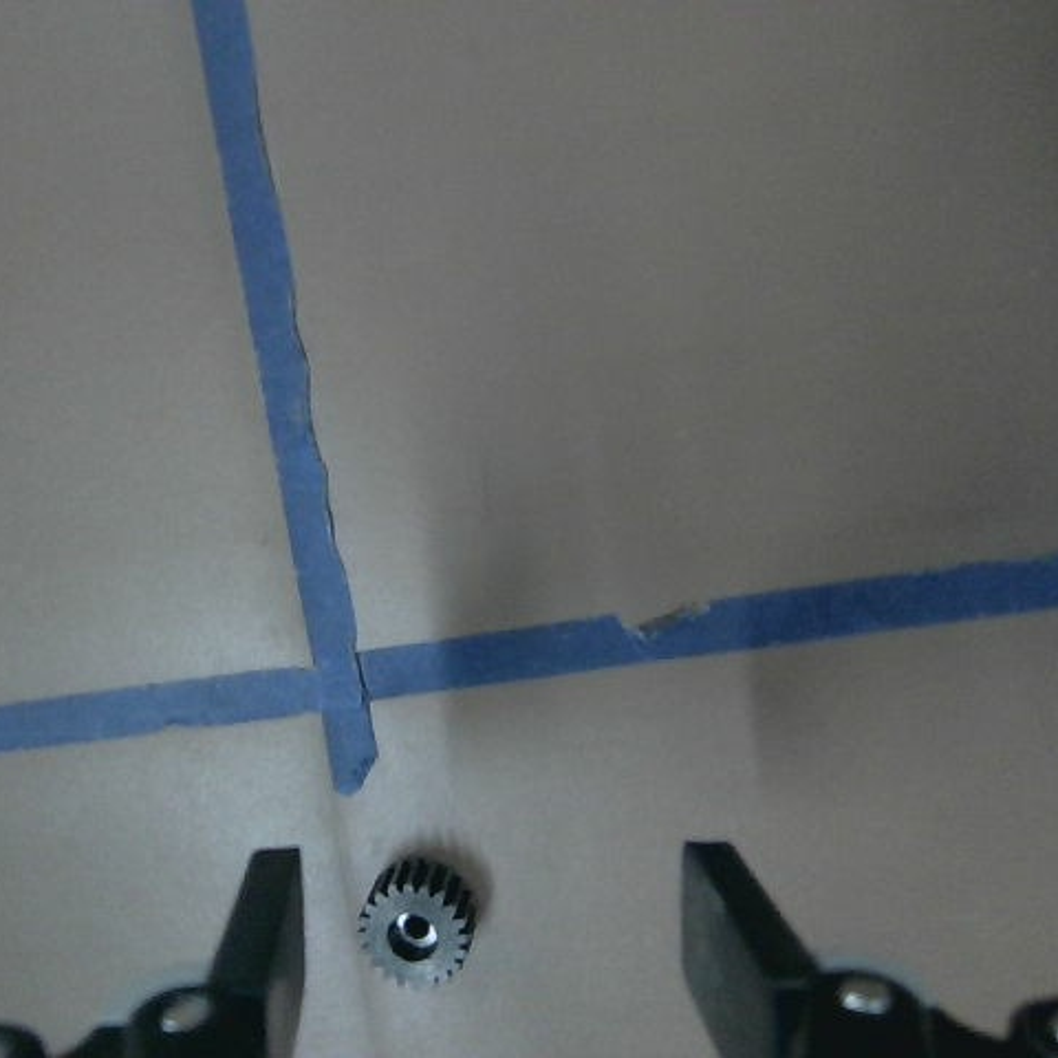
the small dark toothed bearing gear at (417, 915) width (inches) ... 0.8
